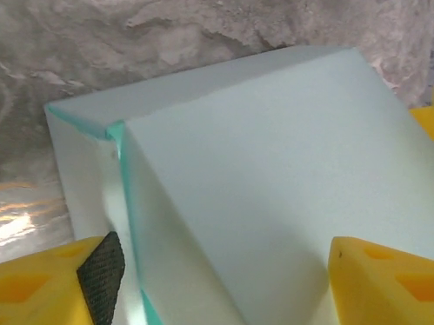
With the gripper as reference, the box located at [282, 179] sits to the right.
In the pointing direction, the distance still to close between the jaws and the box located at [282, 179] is 2 centimeters.
